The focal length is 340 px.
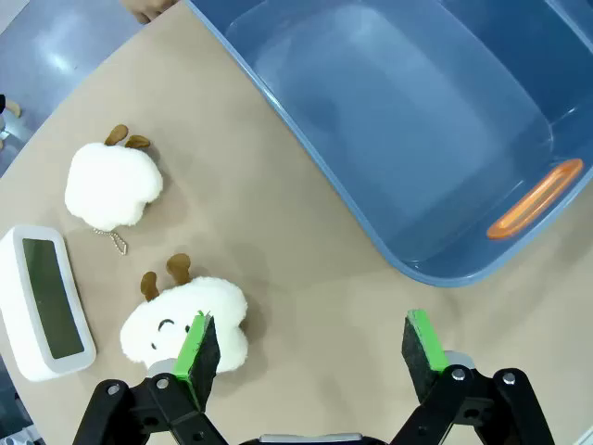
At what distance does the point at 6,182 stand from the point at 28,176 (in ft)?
0.178

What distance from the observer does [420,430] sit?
0.229 ft

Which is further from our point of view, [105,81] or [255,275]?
[105,81]

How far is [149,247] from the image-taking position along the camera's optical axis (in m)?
0.261

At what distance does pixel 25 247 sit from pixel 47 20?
2317 millimetres

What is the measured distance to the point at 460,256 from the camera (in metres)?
0.174

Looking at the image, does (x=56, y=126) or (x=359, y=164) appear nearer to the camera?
(x=359, y=164)

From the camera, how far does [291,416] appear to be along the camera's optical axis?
22.7cm

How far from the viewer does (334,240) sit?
0.239 metres

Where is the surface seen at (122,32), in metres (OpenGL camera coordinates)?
(-0.847, 0.952, -1.296)

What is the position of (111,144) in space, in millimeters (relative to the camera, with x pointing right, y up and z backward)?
(-156, 71, -249)

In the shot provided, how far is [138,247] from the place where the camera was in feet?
0.862

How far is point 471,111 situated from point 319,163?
6.23 inches

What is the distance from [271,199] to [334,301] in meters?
0.087

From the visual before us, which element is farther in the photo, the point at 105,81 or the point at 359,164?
the point at 105,81

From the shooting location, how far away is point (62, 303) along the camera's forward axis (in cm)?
24.0

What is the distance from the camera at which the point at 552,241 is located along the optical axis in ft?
0.696

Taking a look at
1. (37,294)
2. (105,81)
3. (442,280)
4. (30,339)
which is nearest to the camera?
(442,280)

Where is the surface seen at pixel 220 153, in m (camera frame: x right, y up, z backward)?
(-0.060, 0.059, -0.261)

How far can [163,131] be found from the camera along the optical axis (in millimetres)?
272

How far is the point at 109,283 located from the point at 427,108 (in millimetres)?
301

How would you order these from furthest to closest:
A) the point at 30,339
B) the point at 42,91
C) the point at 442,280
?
the point at 42,91, the point at 30,339, the point at 442,280

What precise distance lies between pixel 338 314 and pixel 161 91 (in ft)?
0.815
